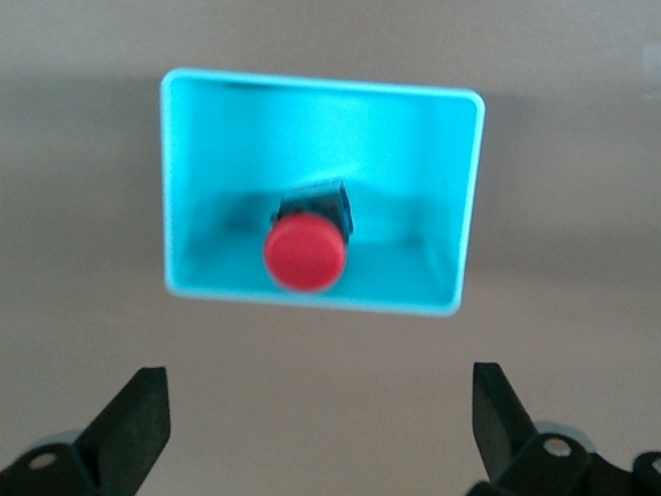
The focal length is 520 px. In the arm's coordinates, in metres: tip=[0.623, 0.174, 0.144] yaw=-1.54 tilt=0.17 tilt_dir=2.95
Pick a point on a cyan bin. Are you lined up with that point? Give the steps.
Cyan bin: at (452, 191)
Going straight down, the gripper lands at: (339, 278)
Error right in the picture ~ 0.055 m
Error up in the picture ~ 0.031 m
Picture right, in the arm's axes = (cos(yaw), sin(yaw)) = (cos(-1.54), sin(-1.54)) = (0.031, -1.000)
Picture up, in the arm's axes = (-sin(yaw), cos(yaw)) = (1.000, 0.031)
Move = error right * picture right + error up * picture up = 0.055 * (0.031, -1.000) + 0.031 * (1.000, 0.031) = (0.033, -0.054) m
Target = tip + move = (0.623, 0.174) + (0.033, -0.054) = (0.656, 0.120) m
Length of the move = sqrt(0.033**2 + (-0.054)**2) = 0.063 m
Lined up (within 0.02 m)? 0.063 >= 0.02, so no
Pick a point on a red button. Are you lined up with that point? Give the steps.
Red button: at (304, 252)
Going straight down, the gripper lands at: (339, 278)
Error right in the picture ~ -0.016 m
Error up in the picture ~ 0.013 m
Picture right, in the arm's axes = (cos(yaw), sin(yaw)) = (cos(-1.54), sin(-1.54)) = (0.031, -1.000)
Picture up, in the arm's axes = (-sin(yaw), cos(yaw)) = (1.000, 0.031)
Move = error right * picture right + error up * picture up = -0.016 * (0.031, -1.000) + 0.013 * (1.000, 0.031) = (0.013, 0.016) m
Target = tip + move = (0.623, 0.174) + (0.013, 0.016) = (0.636, 0.190) m
Length of the move = sqrt(0.013**2 + 0.016**2) = 0.021 m
Lined up (within 0.02 m)? 0.021 >= 0.02, so no
